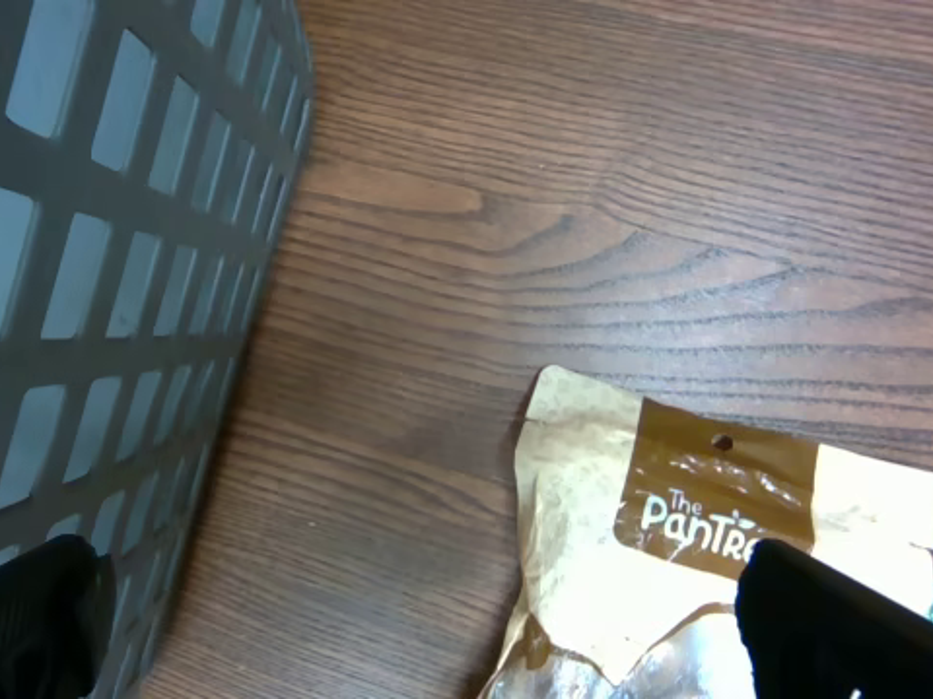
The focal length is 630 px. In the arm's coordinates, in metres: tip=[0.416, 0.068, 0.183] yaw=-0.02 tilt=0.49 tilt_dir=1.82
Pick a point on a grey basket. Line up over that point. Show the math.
Grey basket: pixel (45, 146)
Spot straight below the gripper: (461, 435)
Offset right in the image ≈ -0.064 m
Offset up in the image ≈ 0.070 m
Image right, in the arm's axes = (cos(yaw), sin(yaw)) = (cos(-0.02), sin(-0.02)) = (1.000, -0.020)
Image up, in the arm's axes = (-sin(yaw), cos(yaw)) = (0.020, 1.000)
Move = offset right × image right + offset up × image up = -0.064 × (1.000, -0.020) + 0.070 × (0.020, 1.000) = (-0.063, 0.071) m
Target = tip + move = (0.416, 0.068) + (-0.063, 0.071) = (0.353, 0.139) m
Distance to move = √((-0.063)² + 0.071²) = 0.095 m
Lined up before moving (within 0.02 m)? 0.095 ≥ 0.02, so no
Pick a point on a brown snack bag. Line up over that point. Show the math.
Brown snack bag: pixel (659, 486)
Spot straight below the gripper: (461, 435)
Offset right in the image ≈ 0.077 m
Offset up in the image ≈ -0.014 m
Image right, in the arm's axes = (cos(yaw), sin(yaw)) = (cos(-0.02), sin(-0.02)) = (1.000, -0.020)
Image up, in the arm's axes = (-sin(yaw), cos(yaw)) = (0.020, 1.000)
Move = offset right × image right + offset up × image up = 0.077 × (1.000, -0.020) + (-0.014) × (0.020, 1.000) = (0.077, -0.016) m
Target = tip + move = (0.416, 0.068) + (0.077, -0.016) = (0.493, 0.052) m
Distance to move = √(0.077² + (-0.016)²) = 0.079 m
Lined up before moving (within 0.02 m)? 0.079 ≥ 0.02, so no
